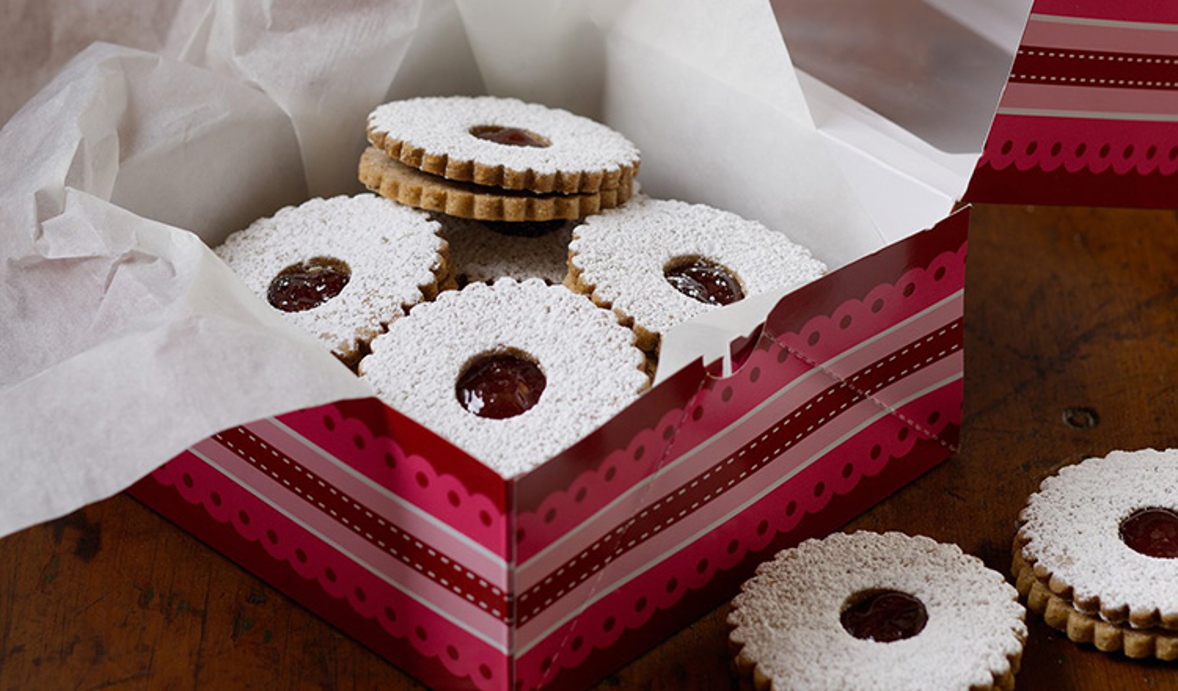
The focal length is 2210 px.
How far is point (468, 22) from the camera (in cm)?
61.1
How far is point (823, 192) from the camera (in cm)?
56.2
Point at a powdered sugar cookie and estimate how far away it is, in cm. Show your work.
Pixel: (508, 369)
Endpoints: (360, 366), (646, 376)
Size in the image = √((646 − 360)² + (376 − 366)²) = 286 px
Physical size ≈ 6.4 cm
Depth = focal length × physical size / size in the image = 2210 × 6.4 / 286 = 49.5 cm
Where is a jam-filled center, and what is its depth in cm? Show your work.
Pixel: (500, 385)
Endpoints: (454, 391), (545, 379)
Size in the image = √((545 − 454)² + (391 − 379)²) = 92 px
Physical size ≈ 2.0 cm
Depth = focal length × physical size / size in the image = 2210 × 2.0 / 92 = 48.0 cm
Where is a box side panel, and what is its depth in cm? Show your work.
Pixel: (765, 449)
Endpoints: (520, 666), (963, 275)
Size in the image = √((963 − 520)² + (666 − 275)²) = 591 px
Physical size ≈ 13.1 cm
Depth = focal length × physical size / size in the image = 2210 × 13.1 / 591 = 49.0 cm
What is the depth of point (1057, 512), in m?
0.51
